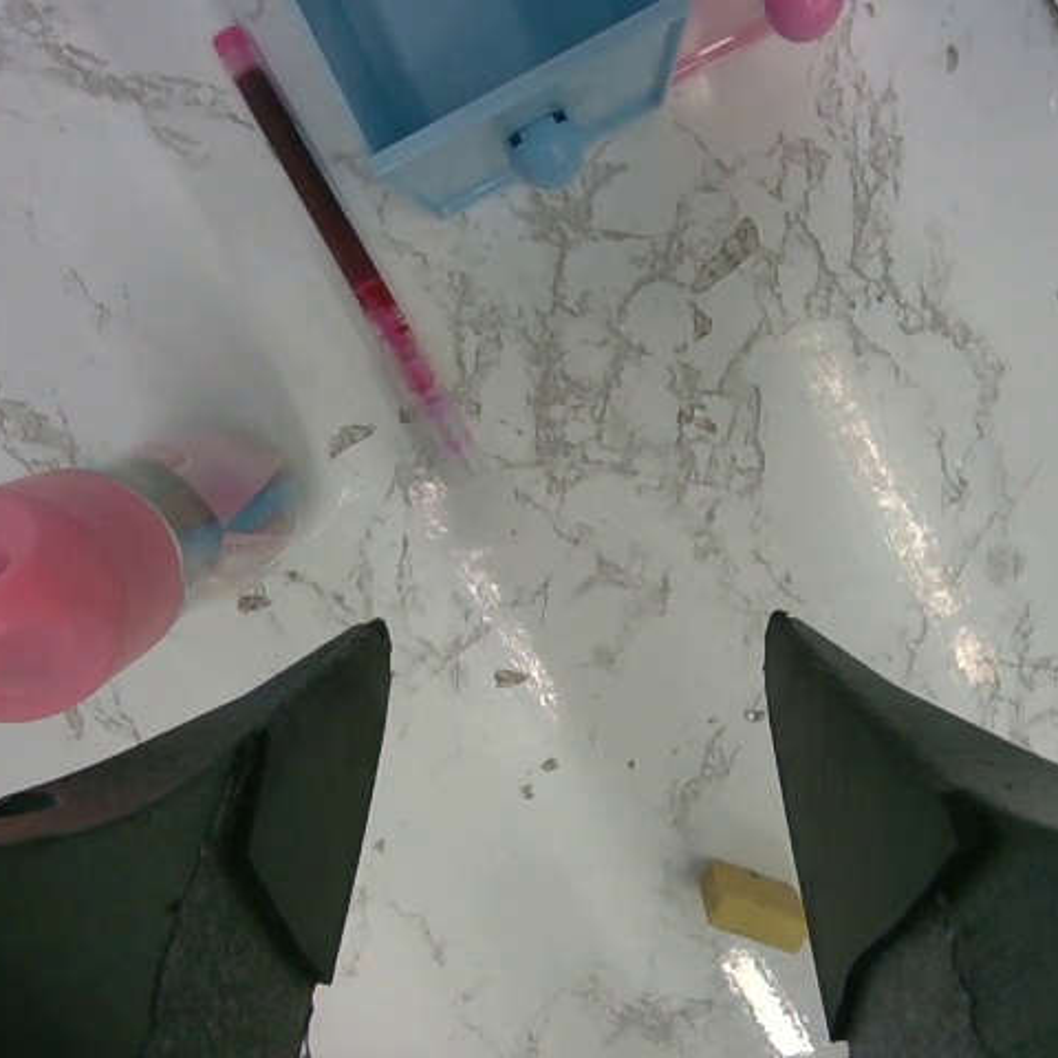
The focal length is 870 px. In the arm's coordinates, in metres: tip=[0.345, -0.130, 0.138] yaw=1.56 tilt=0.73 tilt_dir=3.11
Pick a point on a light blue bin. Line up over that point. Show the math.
Light blue bin: pixel (505, 100)
Where the gripper would land: (573, 530)
Error right in the picture ≈ -0.013 m
Error up in the picture ≈ 0.102 m
Picture right, in the arm's axes = (cos(yaw), sin(yaw)) = (cos(1.56), sin(1.56)) = (0.011, 1.000)
Picture up, in the arm's axes = (-sin(yaw), cos(yaw)) = (-1.000, 0.011)
Move = error right × picture right + error up × picture up = -0.013 × (0.011, 1.000) + 0.102 × (-1.000, 0.011) = (-0.102, -0.012) m
New position = tip + move = (0.345, -0.130) + (-0.102, -0.012) = (0.243, -0.142) m
Distance to move = √((-0.102)² + (-0.012)²) = 0.103 m
Lined up before moving (within 0.02 m)? 0.103 ≥ 0.02, so no
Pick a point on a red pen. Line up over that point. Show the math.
Red pen: pixel (441, 417)
Where the gripper would land: (573, 530)
Error right in the picture ≈ -0.038 m
Error up in the picture ≈ 0.036 m
Picture right, in the arm's axes = (cos(yaw), sin(yaw)) = (cos(1.56), sin(1.56)) = (0.011, 1.000)
Picture up, in the arm's axes = (-sin(yaw), cos(yaw)) = (-1.000, 0.011)
Move = error right × picture right + error up × picture up = -0.038 × (0.011, 1.000) + 0.036 × (-1.000, 0.011) = (-0.036, -0.038) m
New position = tip + move = (0.345, -0.130) + (-0.036, -0.038) = (0.309, -0.168) m
Distance to move = √((-0.036)² + (-0.038)²) = 0.052 m
Lined up before moving (within 0.02 m)? 0.052 ≥ 0.02, so no
